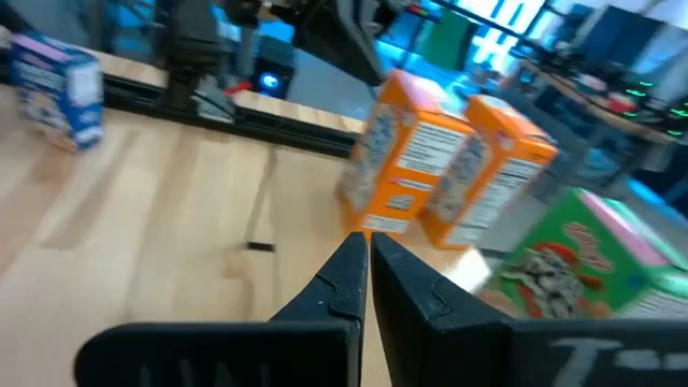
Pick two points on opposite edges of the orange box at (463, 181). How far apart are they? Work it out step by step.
Real span ≈ 12.6 cm
Endpoints: (423, 226), (522, 116)
Span in pixels = √((522 − 423)² + (226 − 116)²) = 148 px
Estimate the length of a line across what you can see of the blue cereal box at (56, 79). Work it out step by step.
Real span ≈ 12.5 cm
Endpoints: (56, 41), (56, 144)
Span in pixels = 144 − 41 = 103 px
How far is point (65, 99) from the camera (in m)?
0.40
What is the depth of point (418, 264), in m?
0.08
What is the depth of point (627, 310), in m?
0.16
